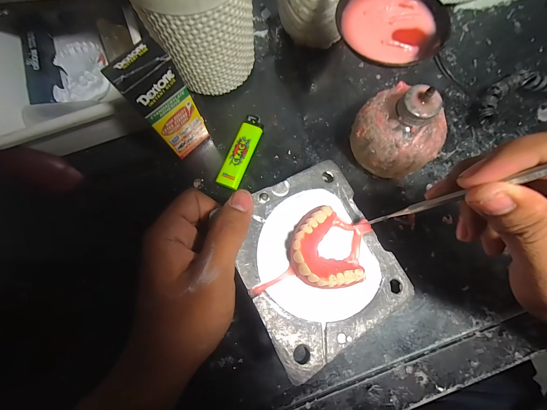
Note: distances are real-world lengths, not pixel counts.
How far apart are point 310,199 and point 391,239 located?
0.098 m

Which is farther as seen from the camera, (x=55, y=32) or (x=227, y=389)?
(x=55, y=32)

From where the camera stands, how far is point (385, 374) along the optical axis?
0.215 meters

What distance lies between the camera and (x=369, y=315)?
0.182 metres

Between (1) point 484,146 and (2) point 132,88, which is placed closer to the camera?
(2) point 132,88

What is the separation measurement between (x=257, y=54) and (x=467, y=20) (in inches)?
9.79

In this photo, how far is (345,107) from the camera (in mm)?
268

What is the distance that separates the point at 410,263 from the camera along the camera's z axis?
0.232 metres

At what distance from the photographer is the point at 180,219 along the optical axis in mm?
179

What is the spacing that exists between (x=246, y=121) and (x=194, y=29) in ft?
0.286

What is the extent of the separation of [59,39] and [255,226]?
322mm

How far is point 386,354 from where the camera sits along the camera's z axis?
0.217 m

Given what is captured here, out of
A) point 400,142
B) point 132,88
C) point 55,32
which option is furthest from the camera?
point 55,32

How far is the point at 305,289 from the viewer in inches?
7.06

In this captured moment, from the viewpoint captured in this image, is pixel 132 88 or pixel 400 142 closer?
pixel 132 88

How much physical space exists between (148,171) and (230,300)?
16.8cm

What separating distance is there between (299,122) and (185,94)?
12.0 centimetres

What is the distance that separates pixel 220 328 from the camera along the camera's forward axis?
0.154m

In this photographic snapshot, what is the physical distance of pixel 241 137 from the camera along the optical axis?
0.816 feet

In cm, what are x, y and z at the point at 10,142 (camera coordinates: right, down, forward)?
(-20.6, -4.9, 19.6)

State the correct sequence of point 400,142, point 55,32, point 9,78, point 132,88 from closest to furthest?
1. point 132,88
2. point 400,142
3. point 9,78
4. point 55,32

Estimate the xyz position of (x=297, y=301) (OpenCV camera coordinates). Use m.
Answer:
(0.017, 0.068, 0.175)

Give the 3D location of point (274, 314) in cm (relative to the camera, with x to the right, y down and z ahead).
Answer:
(0.1, 7.4, 16.8)
